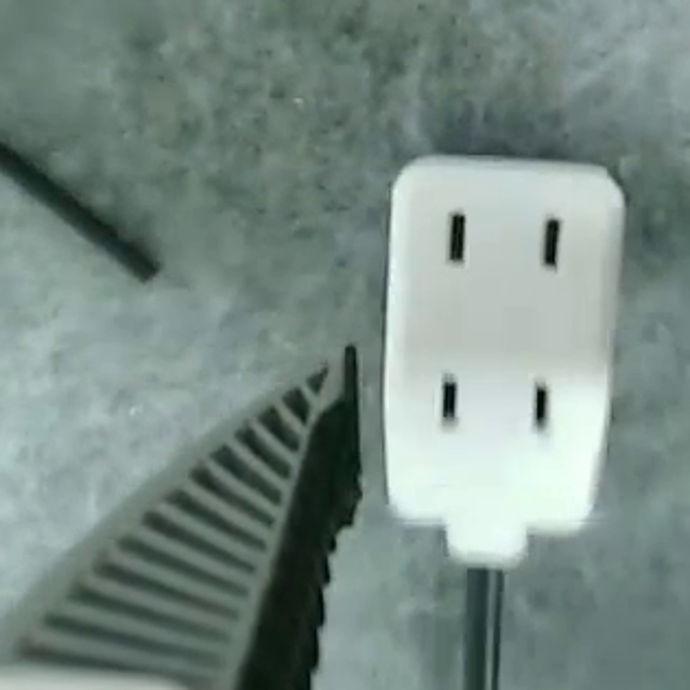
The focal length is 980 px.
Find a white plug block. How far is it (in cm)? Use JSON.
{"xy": [503, 245], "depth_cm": 12.4}
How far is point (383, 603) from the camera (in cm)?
16.6
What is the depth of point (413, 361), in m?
0.13
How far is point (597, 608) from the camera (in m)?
0.16
